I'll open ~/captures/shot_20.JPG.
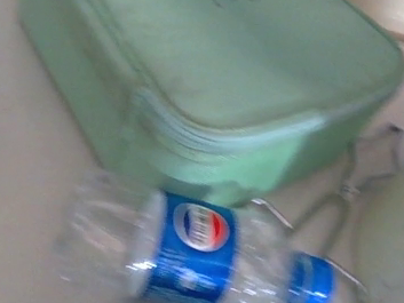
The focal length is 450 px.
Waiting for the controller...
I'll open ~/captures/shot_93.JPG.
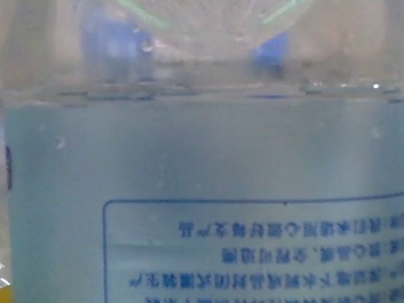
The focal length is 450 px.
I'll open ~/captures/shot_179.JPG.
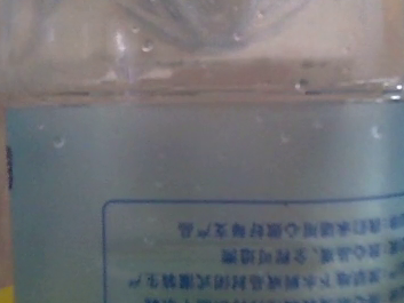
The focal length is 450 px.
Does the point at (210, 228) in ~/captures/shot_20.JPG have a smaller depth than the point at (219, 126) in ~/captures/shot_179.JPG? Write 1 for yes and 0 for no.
0

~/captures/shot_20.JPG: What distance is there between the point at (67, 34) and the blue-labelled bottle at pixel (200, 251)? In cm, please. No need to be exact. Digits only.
16

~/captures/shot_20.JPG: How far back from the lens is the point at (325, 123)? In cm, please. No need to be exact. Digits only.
27

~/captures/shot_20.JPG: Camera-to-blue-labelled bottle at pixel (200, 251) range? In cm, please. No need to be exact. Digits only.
22

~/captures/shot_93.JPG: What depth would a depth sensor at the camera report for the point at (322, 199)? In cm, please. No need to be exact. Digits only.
5

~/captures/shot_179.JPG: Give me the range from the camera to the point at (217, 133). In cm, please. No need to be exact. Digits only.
5

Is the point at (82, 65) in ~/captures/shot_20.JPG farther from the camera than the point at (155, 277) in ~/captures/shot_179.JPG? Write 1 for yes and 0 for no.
1

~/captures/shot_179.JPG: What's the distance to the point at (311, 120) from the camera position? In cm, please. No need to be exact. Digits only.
5

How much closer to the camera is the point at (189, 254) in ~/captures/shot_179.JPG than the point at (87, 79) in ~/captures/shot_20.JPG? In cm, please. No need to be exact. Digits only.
23

